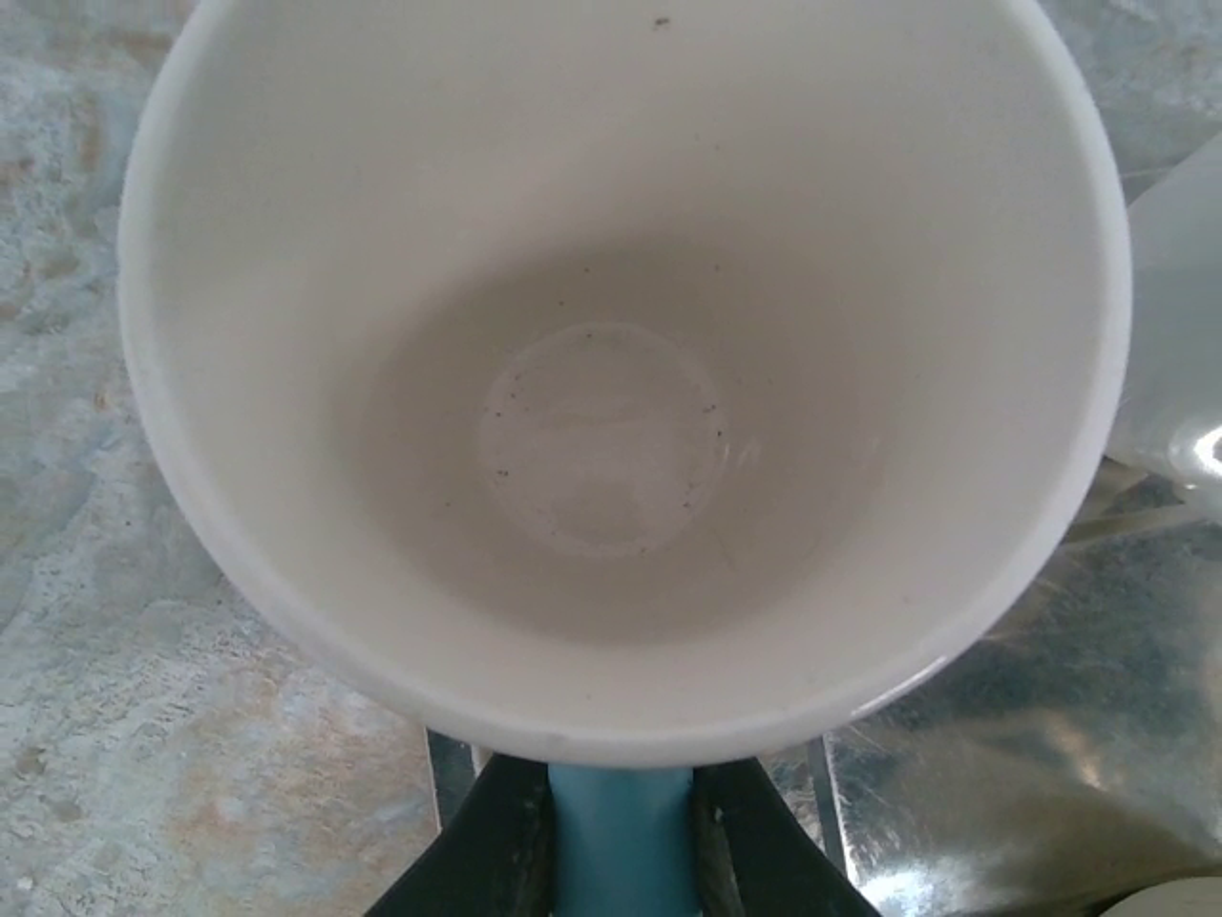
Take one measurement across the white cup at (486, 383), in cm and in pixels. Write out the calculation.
True size ≈ 7.9 cm
Edges: (134, 383), (1119, 383)
Size in pixels = 1119 − 134 = 985 px
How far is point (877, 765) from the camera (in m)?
0.176
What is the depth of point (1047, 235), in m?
0.067
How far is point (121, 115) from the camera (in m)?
0.179
